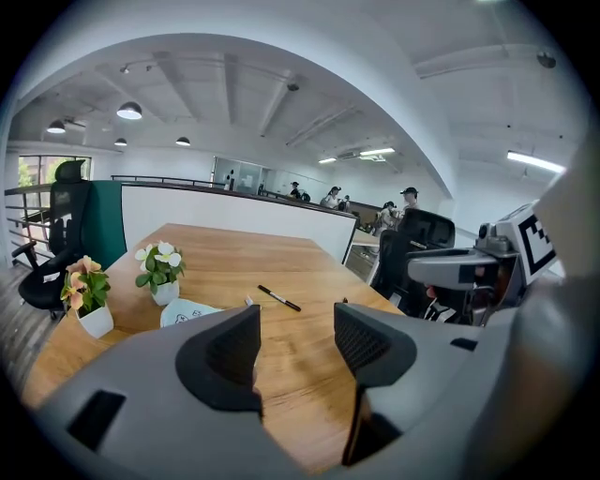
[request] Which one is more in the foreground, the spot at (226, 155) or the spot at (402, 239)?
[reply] the spot at (402, 239)
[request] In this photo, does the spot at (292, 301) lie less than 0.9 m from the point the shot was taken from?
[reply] yes
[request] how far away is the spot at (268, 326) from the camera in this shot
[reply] 0.3 m
